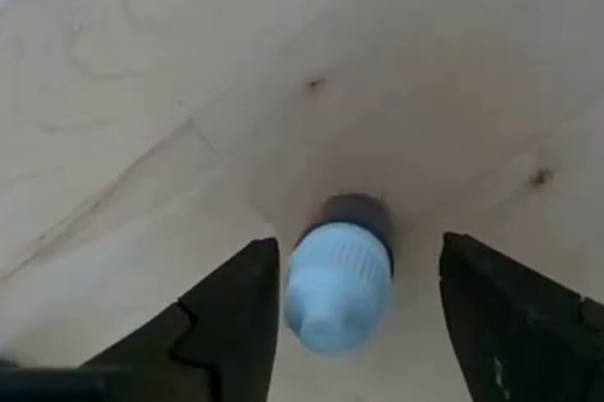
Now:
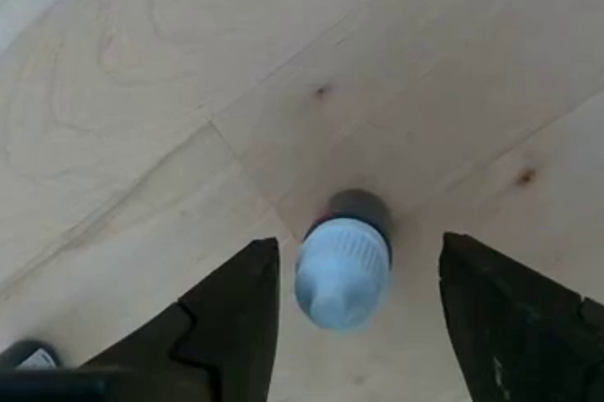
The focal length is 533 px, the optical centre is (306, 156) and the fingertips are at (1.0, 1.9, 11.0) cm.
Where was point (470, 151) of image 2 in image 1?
[476, 152]
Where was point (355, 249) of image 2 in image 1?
[352, 260]
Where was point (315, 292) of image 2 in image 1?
[307, 311]
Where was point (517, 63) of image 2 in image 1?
[527, 54]
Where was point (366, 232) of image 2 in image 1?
[364, 239]
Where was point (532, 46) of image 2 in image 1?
[542, 37]
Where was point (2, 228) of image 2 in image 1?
out of view
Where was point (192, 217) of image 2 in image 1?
[175, 222]
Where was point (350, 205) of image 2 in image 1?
[346, 210]
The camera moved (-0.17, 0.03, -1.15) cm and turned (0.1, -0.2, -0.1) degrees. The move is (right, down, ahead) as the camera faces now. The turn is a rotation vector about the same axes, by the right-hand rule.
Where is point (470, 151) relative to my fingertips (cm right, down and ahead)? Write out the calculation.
Match in image 1: (476, 152)
Lens distortion: small
With the camera's turn undone = (476, 152) rotated by (-0.1, 0.2, 0.1) degrees = (478, 153)
Parallax in x = 478 − 470 = 8 px, too small to triangulate
Depth ≈ 12.2 cm
Right of the camera = (x − centre x) × depth / focal length = (470 − 306) × 12.2 / 533 = 3.8 cm
Down from the camera = (y − centre y) × depth / focal length = (151 − 156) × 12.2 / 533 = -0.1 cm
From the fingertips = (right, down, depth) − fingertips = (3.8, -0.1, 12.2) − (1.0, 1.9, 11.0) = (2.8, -2.0, 1.2) cm
If I closed now, would that point be between the fingertips? no
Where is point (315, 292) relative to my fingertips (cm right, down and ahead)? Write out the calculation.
Match in image 1: (307, 311)
Lens distortion: small
With the camera's turn undone = (307, 311) rotated by (-0.1, 0.2, 0.1) degrees = (309, 312)
Parallax in y = 312 − 292 = 20 px
Pixels from centre = 312 − 156 = 156 px
Depth = (focal length × move down − pixels from centre × move ahead) / parallax = (533 × 0.03 − 156 × (-1.15)) / 20 = (15.99 − (-179.4)) / 20 = 195.39 / 20 = 9.8 cm
Right of the camera = (x − centre x) × depth / focal length = (315 − 306) × 9.8 / 533 = 0.2 cm
Down from the camera = (y − centre y) × depth / focal length = (292 − 156) × 9.8 / 533 = 2.5 cm
From the fingertips = (right, down, depth) − fingertips = (0.2, 2.5, 9.8) − (1.0, 1.9, 11.0) = (-0.8, 0.6, -1.2) cm
If I closed now, would that point be between the fingertips? yes
